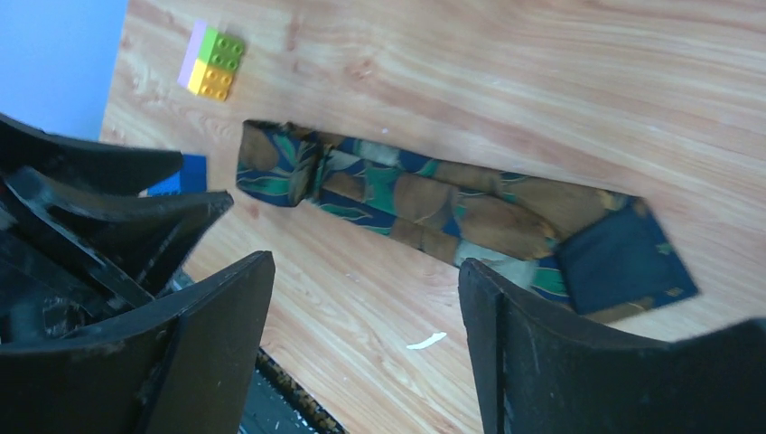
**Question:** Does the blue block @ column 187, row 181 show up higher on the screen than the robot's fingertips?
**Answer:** Yes.

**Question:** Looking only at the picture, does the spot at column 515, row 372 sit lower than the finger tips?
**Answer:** Yes.

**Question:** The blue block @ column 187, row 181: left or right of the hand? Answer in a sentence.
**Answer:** To line up with the blue block @ column 187, row 181, the gripper must shift left.

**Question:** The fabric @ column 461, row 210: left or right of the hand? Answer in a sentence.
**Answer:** To line up with the fabric @ column 461, row 210, the gripper must shift right.

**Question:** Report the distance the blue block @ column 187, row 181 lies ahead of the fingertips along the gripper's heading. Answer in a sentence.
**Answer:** The forward offset of the blue block @ column 187, row 181 from the gripper's fingertips along the gripper's axis is 0.202 m.

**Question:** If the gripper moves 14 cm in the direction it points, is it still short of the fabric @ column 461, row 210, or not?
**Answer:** no

